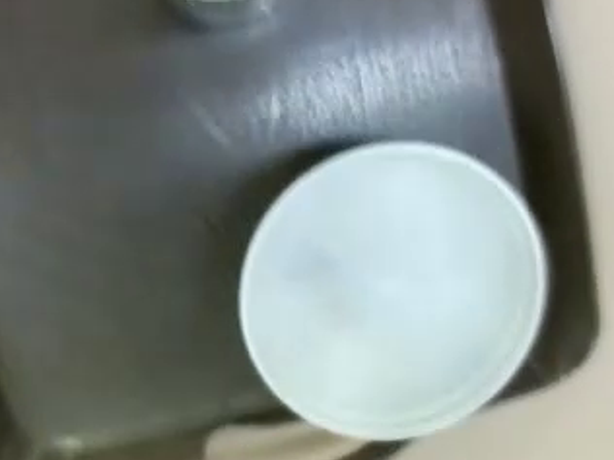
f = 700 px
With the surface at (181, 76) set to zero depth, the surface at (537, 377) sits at 0.043 m.
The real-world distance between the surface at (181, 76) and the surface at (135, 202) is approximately 0.056 m.
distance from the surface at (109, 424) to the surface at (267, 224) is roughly 0.122 m
